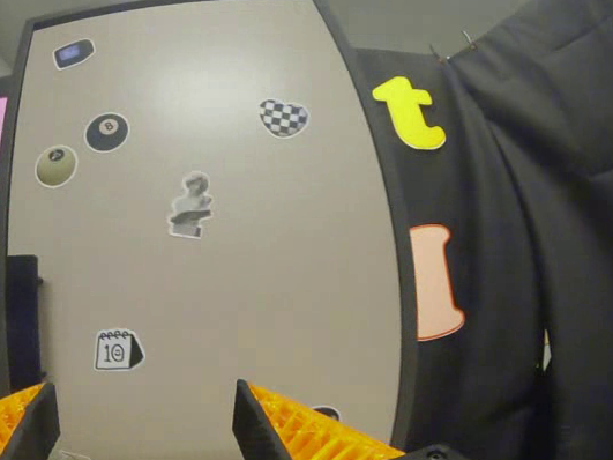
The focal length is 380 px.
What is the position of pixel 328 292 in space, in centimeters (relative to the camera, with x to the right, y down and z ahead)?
(2.0, 5.7, 30.2)

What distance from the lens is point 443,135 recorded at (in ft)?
3.268

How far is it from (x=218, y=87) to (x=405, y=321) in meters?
0.292

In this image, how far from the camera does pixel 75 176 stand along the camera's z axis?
280mm

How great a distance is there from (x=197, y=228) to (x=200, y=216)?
0.011m

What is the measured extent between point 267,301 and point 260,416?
0.176 meters

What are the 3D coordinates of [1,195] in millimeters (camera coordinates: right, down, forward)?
(-282, -40, 259)

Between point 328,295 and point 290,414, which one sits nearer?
point 290,414

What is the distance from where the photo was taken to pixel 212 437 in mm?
261

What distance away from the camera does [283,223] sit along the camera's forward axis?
306 millimetres

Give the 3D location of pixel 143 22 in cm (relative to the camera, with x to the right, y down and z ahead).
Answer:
(-15.6, -27.3, 33.1)

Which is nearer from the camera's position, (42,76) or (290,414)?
(290,414)

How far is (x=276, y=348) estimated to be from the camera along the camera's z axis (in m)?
0.286

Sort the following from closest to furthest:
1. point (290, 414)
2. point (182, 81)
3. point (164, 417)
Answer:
point (290, 414)
point (164, 417)
point (182, 81)

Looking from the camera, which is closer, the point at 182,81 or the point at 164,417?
the point at 164,417

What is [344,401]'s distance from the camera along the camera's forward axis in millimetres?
287

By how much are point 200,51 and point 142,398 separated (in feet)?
1.247

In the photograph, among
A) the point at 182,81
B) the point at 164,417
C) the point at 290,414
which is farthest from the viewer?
the point at 182,81

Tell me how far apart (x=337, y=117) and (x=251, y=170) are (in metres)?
0.104

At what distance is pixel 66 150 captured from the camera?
283mm

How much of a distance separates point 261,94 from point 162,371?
294 mm

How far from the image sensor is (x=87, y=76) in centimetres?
30.5

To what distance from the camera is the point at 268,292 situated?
29.3cm
